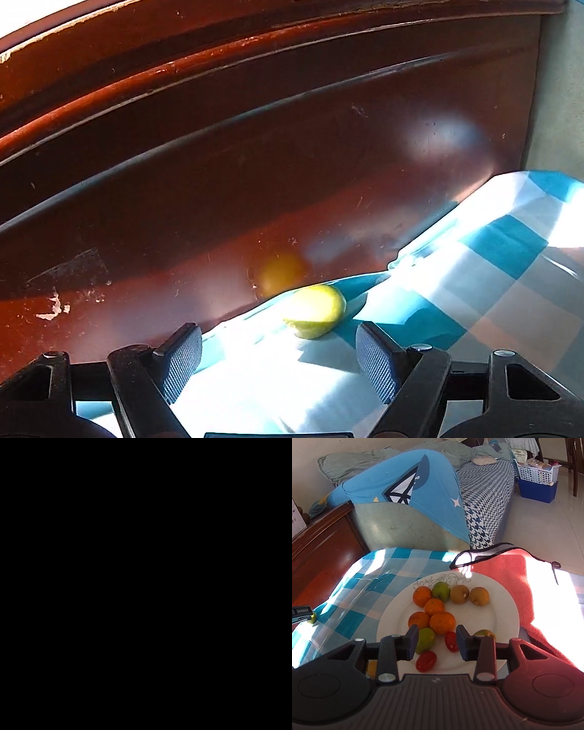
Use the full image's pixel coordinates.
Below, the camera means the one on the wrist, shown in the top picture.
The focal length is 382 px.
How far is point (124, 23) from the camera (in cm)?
8.6
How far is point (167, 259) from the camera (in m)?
0.16
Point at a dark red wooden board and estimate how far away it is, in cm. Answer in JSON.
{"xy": [187, 171], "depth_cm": 13.9}
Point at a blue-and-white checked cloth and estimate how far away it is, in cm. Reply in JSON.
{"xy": [549, 294], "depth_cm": 19.7}
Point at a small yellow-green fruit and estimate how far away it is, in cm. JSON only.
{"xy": [316, 303], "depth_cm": 20.3}
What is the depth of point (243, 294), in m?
0.19
